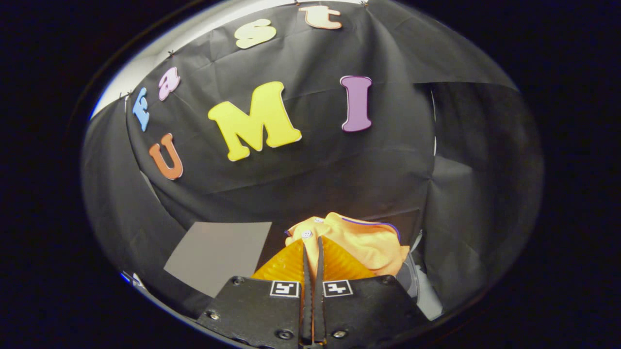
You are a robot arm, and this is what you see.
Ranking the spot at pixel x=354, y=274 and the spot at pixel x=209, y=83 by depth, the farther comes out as the spot at pixel x=209, y=83.
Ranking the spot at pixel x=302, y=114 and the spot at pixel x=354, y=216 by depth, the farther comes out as the spot at pixel x=354, y=216.
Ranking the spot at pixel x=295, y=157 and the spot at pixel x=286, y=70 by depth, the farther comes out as the spot at pixel x=295, y=157.
